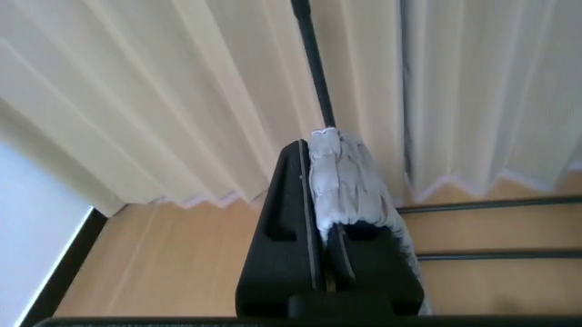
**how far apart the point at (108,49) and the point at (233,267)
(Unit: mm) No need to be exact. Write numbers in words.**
Eight hundred six millimetres

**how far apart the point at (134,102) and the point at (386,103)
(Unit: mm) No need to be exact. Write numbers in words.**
Seven hundred fifty-one millimetres

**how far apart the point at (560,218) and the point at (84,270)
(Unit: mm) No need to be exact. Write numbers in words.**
One thousand eight hundred three millimetres

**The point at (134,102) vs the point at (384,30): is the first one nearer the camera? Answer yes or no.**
No

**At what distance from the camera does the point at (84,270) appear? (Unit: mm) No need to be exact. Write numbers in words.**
One thousand three hundred sixteen millimetres

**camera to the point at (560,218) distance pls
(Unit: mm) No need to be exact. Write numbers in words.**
Eight hundred sixty-two millimetres

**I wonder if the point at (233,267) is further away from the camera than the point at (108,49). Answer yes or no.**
Yes

